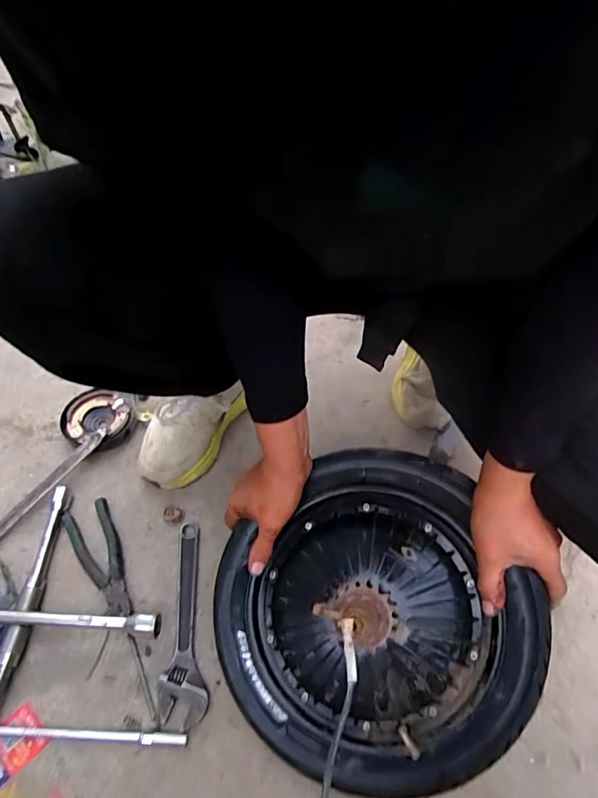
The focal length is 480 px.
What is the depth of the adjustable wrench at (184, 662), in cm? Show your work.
Opposite edges: (182, 526), (194, 728)
Physical size across the view ~ 25.5 cm
Apparent size = sqrt((194 - 182)**2 + (728 - 526)**2) = 202 px
Distance from the camera = focal length * physical size / apparent size = 480 * 25.5 / 202 = 60.6 cm
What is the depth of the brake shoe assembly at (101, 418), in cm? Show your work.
Opposite edges: (59, 420), (135, 421)
Physical size across the view ~ 11.8 cm
Apparent size = sqrt((135 - 59)**2 + (421 - 420)**2) = 76 px
Distance from the camera = focal length * physical size / apparent size = 480 * 11.8 / 76 = 74.5 cm
